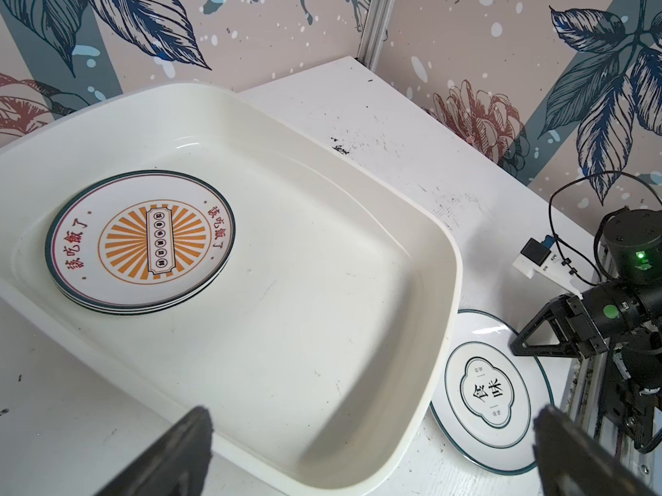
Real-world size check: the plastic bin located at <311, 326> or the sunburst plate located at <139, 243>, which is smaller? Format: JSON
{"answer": "sunburst plate"}

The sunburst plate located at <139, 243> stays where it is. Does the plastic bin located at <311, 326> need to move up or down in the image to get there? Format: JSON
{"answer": "up"}

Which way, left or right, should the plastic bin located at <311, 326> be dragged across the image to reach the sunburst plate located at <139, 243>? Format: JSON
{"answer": "left"}

